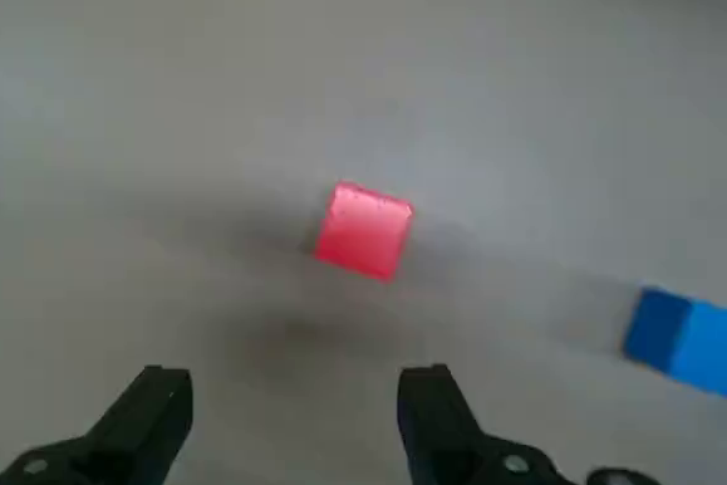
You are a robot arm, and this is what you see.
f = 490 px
To make the red block seen at (366, 225)'s bounding box enclose the blue block seen at (678, 334) as well, do you extend it on the left or right side? Answer: right
If you slide a card upward over the picture from the bottom, which of the blue block seen at (678, 334) or the red block seen at (366, 225) disappears sooner? Answer: the blue block
Trimming the image from the top edge downward, which of the blue block seen at (678, 334) or the red block seen at (366, 225) stays visible longer? Answer: the blue block
Should the camera swing right or left to bring the blue block seen at (678, 334) toward the centre of the view? Answer: right
